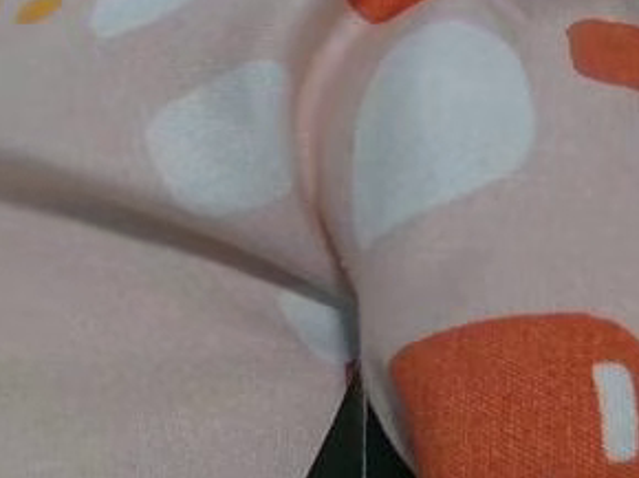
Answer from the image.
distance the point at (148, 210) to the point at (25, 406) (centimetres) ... 3
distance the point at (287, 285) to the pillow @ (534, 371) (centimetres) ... 5
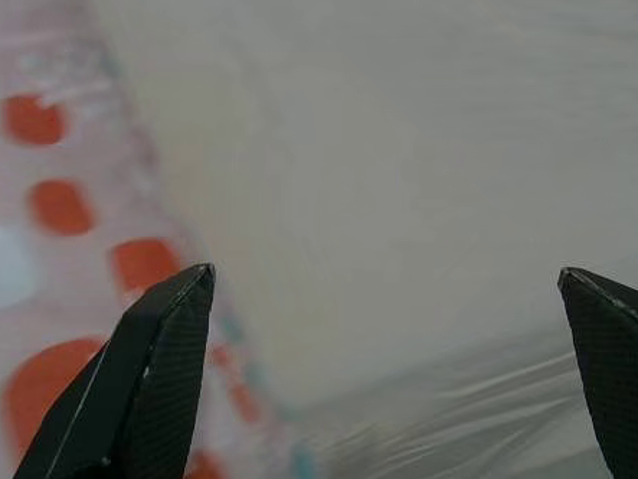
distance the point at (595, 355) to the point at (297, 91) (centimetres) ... 36
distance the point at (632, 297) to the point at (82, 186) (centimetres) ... 16
